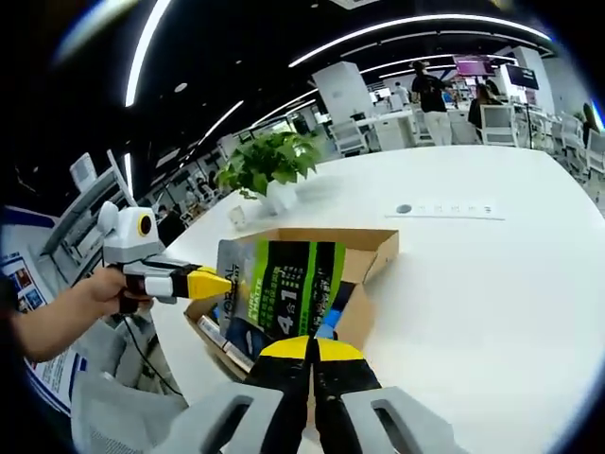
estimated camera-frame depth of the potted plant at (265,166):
60cm
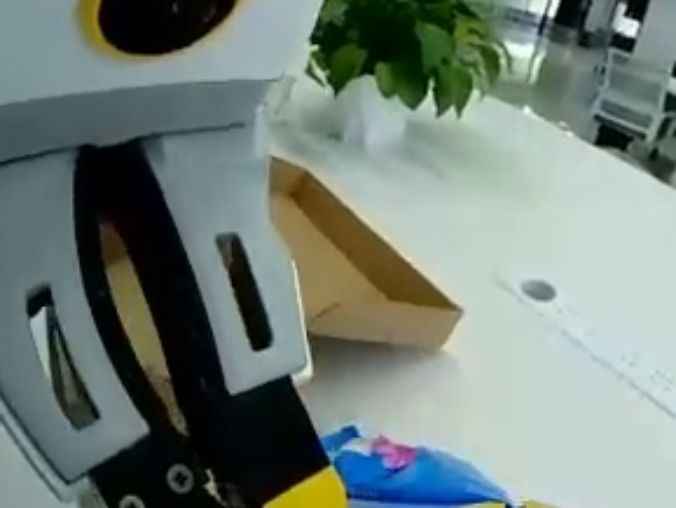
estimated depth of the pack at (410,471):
14cm
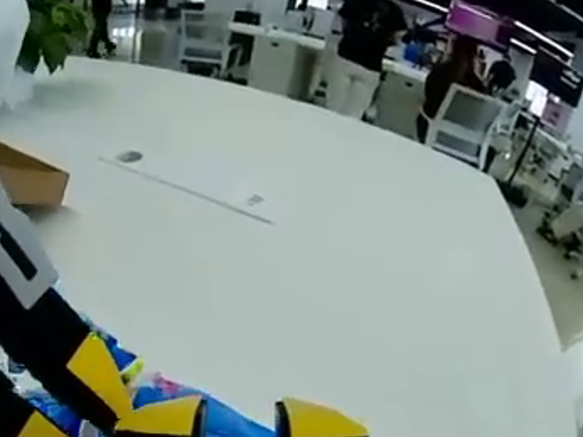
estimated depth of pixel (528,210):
328cm
